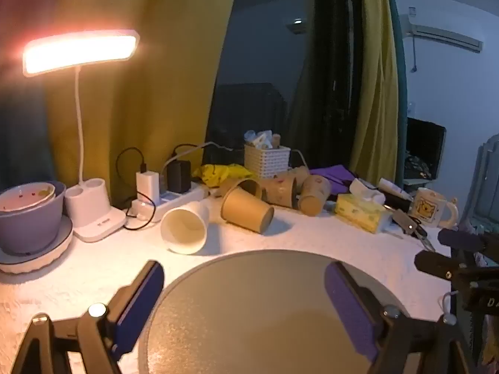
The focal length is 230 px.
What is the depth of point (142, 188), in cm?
40.8
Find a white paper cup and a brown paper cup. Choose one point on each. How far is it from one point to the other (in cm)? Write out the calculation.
White paper cup: at (183, 226), depth ≈ 33.3 cm
Brown paper cup: at (244, 210), depth ≈ 38.9 cm
Offset in the image plane ≈ 9.5 cm
Depth offset = 38.9 - 33.3 = 5.6 cm
Total distance = √(offset in the image plane² + depth offset²) = √(9.5² + 5.6²) = 11.0 cm
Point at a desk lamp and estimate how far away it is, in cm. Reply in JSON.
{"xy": [92, 214], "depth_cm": 34.0}
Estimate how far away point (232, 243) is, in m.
0.366
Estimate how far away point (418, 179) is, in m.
1.175
